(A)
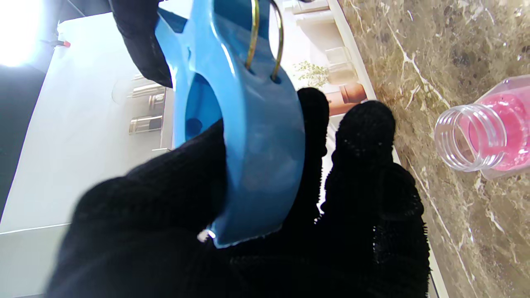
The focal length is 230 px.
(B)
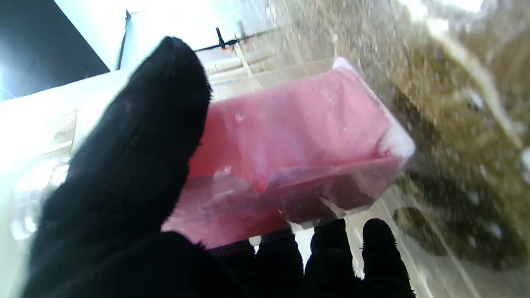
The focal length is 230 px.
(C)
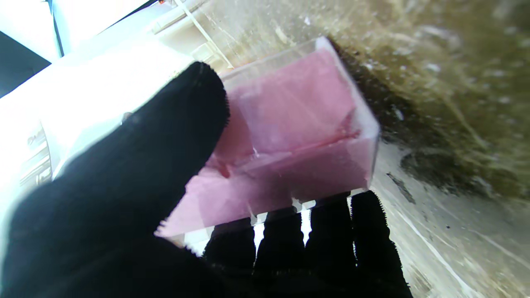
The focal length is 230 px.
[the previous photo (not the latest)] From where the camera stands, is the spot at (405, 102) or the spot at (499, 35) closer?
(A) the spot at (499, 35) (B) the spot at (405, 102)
A
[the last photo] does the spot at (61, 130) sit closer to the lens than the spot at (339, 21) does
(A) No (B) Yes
A
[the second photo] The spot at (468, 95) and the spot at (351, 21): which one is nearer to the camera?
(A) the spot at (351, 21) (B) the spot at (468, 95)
B
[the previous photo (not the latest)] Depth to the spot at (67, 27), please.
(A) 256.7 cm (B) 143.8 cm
A
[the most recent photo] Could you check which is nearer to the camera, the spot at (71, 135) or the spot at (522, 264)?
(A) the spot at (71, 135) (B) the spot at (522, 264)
B
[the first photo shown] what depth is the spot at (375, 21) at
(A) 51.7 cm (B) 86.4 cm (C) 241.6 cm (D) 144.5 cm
A
